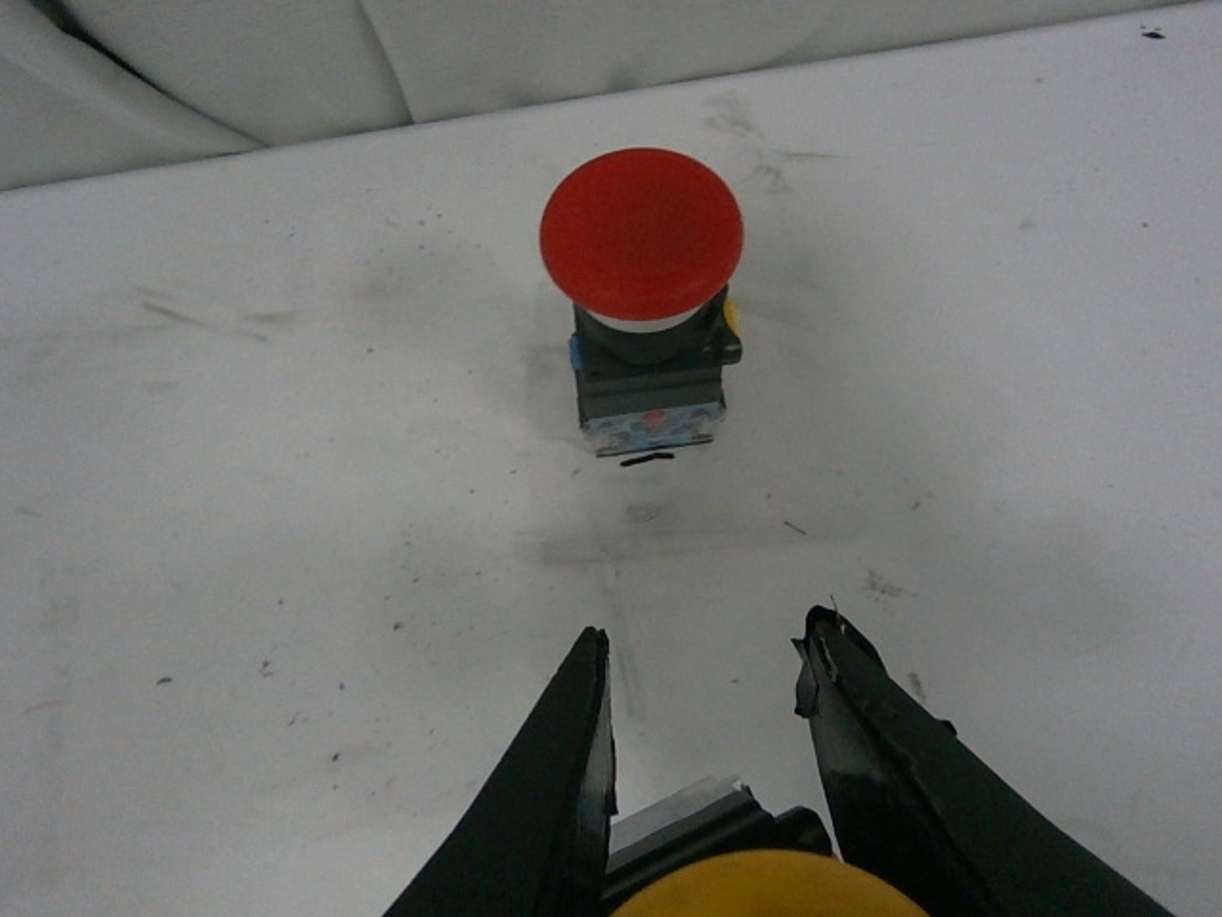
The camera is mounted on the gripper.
Give the depth of the red-capped button at [642, 224] relative to the camera. Use inches. 5.6 in
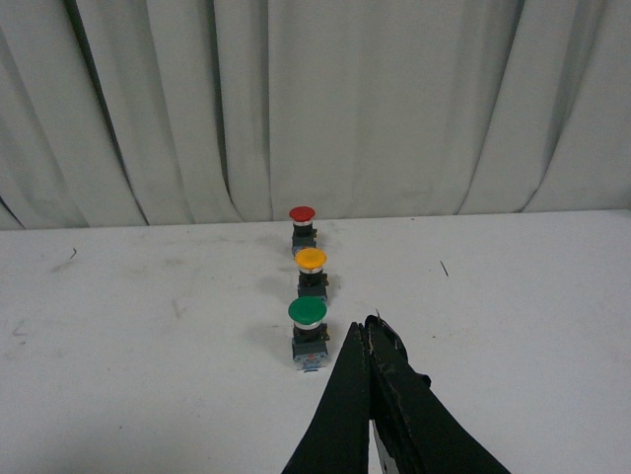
Give the depth of the red-capped button at [303, 212] relative to the camera. Use inches. 22.6 in
